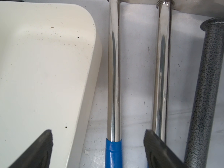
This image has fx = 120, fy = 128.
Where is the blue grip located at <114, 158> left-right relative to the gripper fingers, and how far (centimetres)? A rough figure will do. My estimate is 2 cm right.
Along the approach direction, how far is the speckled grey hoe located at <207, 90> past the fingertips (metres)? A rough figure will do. Something like 0.07 m.
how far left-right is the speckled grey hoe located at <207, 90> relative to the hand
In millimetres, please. Around 140 mm right.
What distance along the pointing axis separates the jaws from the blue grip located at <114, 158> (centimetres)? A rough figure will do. 4 cm forward.
